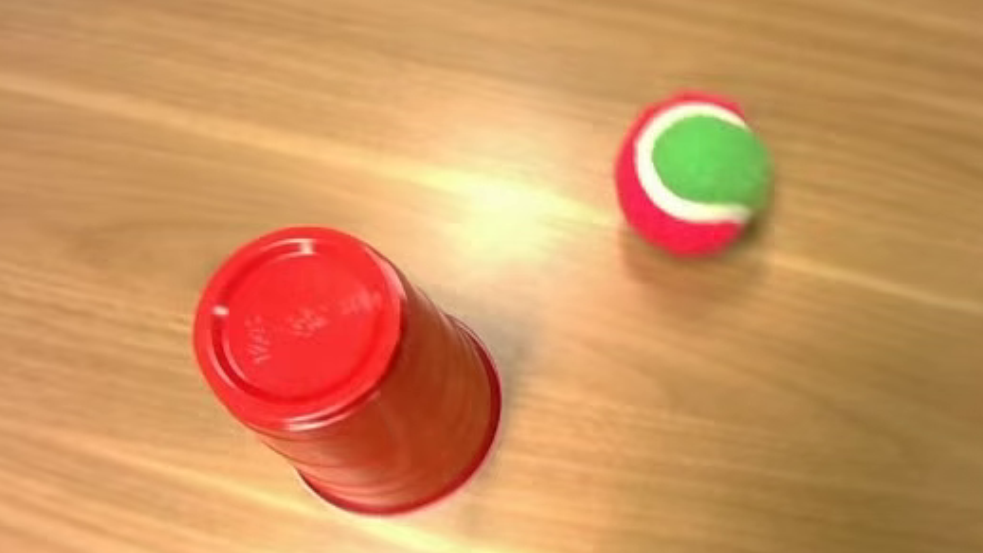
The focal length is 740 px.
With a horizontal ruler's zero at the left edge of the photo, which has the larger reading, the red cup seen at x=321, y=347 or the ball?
the ball

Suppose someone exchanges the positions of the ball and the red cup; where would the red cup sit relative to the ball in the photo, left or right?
right

